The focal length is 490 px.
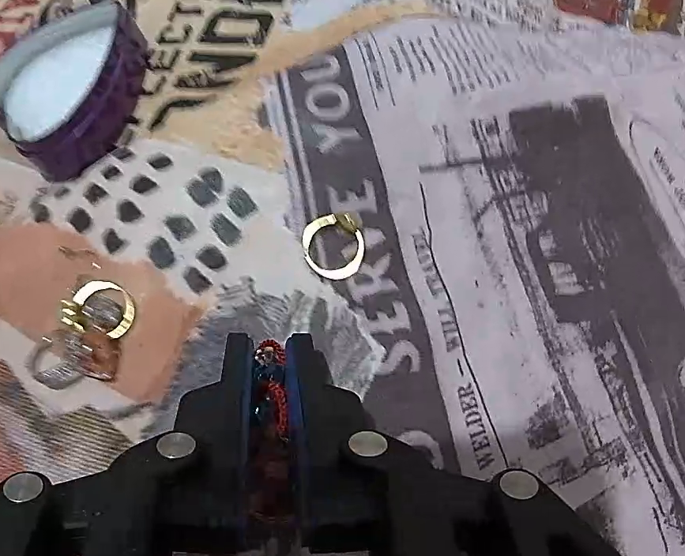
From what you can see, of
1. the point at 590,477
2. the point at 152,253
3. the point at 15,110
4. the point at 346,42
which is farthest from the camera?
the point at 15,110

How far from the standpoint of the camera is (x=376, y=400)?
128 millimetres

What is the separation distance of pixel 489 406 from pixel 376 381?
0.034m

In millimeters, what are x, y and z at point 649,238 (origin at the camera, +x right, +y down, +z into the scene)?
(119, -12, 159)

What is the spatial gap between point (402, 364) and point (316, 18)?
0.182m

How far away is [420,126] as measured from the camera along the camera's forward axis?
0.557ft

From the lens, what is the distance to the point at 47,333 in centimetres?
13.4

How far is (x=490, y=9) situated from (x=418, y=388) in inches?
7.27

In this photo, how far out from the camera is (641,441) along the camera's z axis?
0.409 ft

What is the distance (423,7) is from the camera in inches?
7.47

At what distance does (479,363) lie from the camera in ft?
0.456

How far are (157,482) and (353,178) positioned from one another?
11.7cm

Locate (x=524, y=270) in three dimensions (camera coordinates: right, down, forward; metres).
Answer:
(0.061, -0.001, 0.156)

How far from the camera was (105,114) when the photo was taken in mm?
207

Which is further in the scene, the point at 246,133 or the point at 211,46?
the point at 211,46

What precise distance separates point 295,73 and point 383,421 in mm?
126

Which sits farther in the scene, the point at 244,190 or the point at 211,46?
the point at 211,46

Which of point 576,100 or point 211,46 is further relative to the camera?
point 211,46

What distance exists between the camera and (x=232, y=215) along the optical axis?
15.3cm

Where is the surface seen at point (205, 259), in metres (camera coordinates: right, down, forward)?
(-0.042, -0.006, 0.148)

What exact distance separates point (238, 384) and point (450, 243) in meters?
0.089

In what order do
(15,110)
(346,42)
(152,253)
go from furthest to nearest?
(15,110) > (346,42) > (152,253)

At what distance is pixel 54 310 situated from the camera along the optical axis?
0.138 metres
